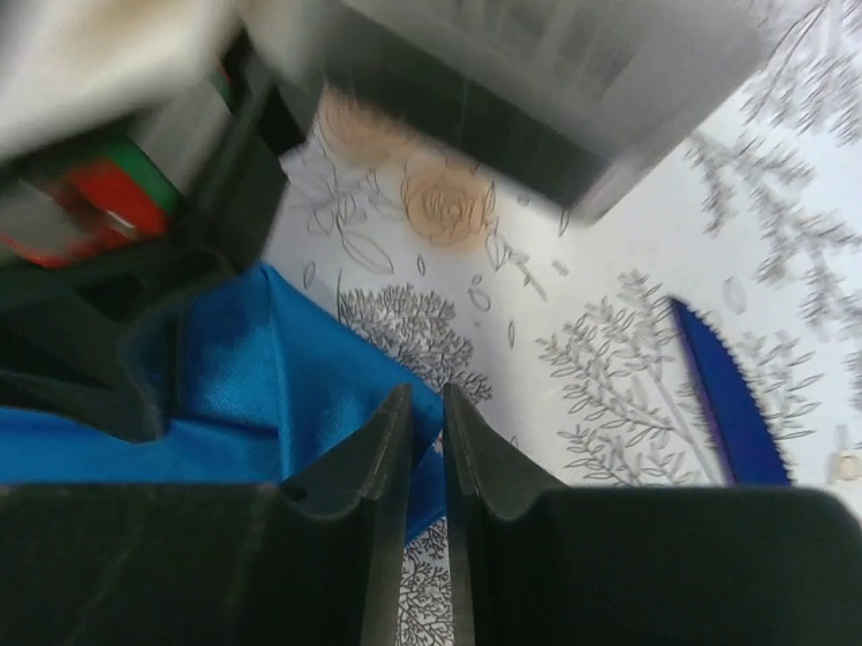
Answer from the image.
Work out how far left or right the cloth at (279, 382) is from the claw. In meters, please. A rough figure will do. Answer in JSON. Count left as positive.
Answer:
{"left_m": 0.05}
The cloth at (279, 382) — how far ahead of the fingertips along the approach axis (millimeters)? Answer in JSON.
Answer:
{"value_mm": 10}
